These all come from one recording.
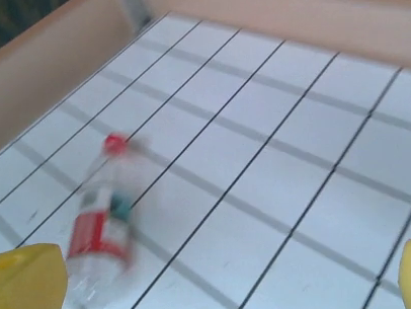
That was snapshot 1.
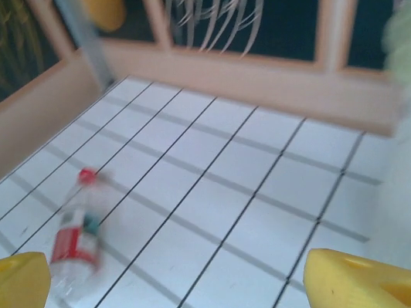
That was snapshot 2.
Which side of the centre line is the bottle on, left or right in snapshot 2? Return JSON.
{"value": "left"}
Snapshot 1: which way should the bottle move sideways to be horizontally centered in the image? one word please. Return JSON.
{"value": "right"}
